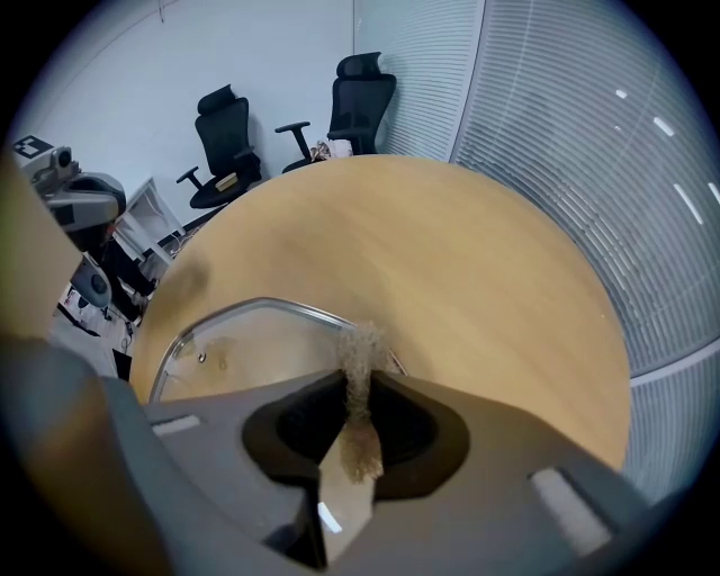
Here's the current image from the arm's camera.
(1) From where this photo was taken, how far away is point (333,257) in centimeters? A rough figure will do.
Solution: 20 centimetres
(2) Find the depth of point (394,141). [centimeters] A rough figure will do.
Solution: 88 centimetres
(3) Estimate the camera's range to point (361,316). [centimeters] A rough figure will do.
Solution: 16 centimetres
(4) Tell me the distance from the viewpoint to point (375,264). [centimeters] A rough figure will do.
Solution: 20 centimetres
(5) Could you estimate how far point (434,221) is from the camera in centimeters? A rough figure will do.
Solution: 25 centimetres
